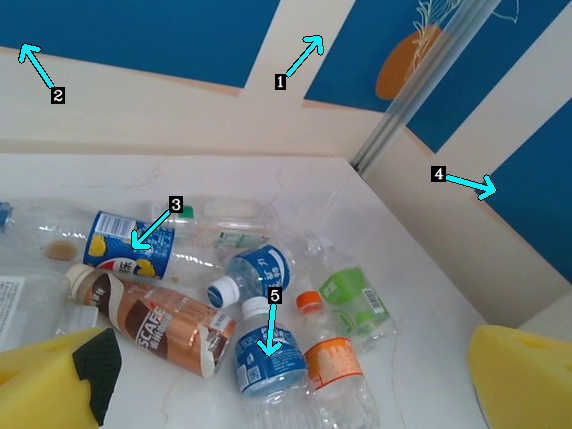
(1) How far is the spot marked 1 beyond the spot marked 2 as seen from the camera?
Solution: 17.9 centimeters.
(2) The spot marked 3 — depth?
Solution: 34.3 centimeters.
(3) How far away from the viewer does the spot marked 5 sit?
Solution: 32.2 centimeters.
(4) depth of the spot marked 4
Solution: 65.9 centimeters.
